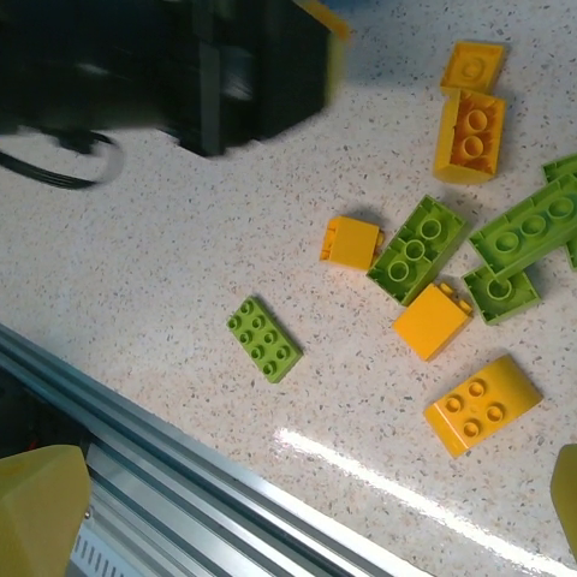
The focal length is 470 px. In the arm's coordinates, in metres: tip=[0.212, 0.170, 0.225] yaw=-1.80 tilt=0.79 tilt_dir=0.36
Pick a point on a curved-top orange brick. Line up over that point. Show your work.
Curved-top orange brick: pixel (481, 403)
Going straight down, the gripper lands at: (490, 405)
Offset right in the image ≈ -0.006 m
Offset up in the image ≈ 0.002 m
Image right, in the arm's axes = (cos(yaw), sin(yaw)) = (cos(-1.80), sin(-1.80)) = (-0.227, -0.974)
Image up, in the arm's axes = (-sin(yaw), cos(yaw)) = (0.974, -0.227)
Move = offset right × image right + offset up × image up = -0.006 × (-0.227, -0.974) + 0.002 × (0.974, -0.227) = (0.003, 0.005) m
Target = tip + move = (0.212, 0.170) + (0.003, 0.005) = (0.215, 0.175) m
Distance to move = √(0.003² + 0.005²) = 0.006 m
Lined up before moving (within 0.02 m)? 0.006 < 0.02, so yes
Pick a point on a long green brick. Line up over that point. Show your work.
Long green brick: pixel (539, 222)
Going straight down, the gripper lands at: (490, 405)
Offset right in the image ≈ 0.033 m
Offset up in the image ≈ 0.099 m
Image right, in the arm's axes = (cos(yaw), sin(yaw)) = (cos(-1.80), sin(-1.80)) = (-0.227, -0.974)
Image up, in the arm's axes = (-sin(yaw), cos(yaw)) = (0.974, -0.227)
Move = offset right × image right + offset up × image up = 0.033 × (-0.227, -0.974) + 0.099 × (0.974, -0.227) = (0.089, -0.055) m
Target = tip + move = (0.212, 0.170) + (0.089, -0.055) = (0.301, 0.115) m
Distance to move = √(0.089² + (-0.055)²) = 0.105 m
Lined up before moving (within 0.02 m)? 0.105 ≥ 0.02, so no
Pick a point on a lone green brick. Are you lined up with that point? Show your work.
Lone green brick: pixel (263, 339)
Going straight down, the gripper lands at: (490, 405)
Offset right in the image ≈ -0.161 m
Offset up in the image ≈ 0.046 m
Image right, in the arm's axes = (cos(yaw), sin(yaw)) = (cos(-1.80), sin(-1.80)) = (-0.227, -0.974)
Image up, in the arm's axes = (-sin(yaw), cos(yaw)) = (0.974, -0.227)
Move = offset right × image right + offset up × image up = -0.161 × (-0.227, -0.974) + 0.046 × (0.974, -0.227) = (0.081, 0.146) m
Target = tip + move = (0.212, 0.170) + (0.081, 0.146) = (0.293, 0.316) m
Distance to move = √(0.081² + 0.146²) = 0.167 m
Lined up (within 0.02 m)? 0.167 ≥ 0.02, so no
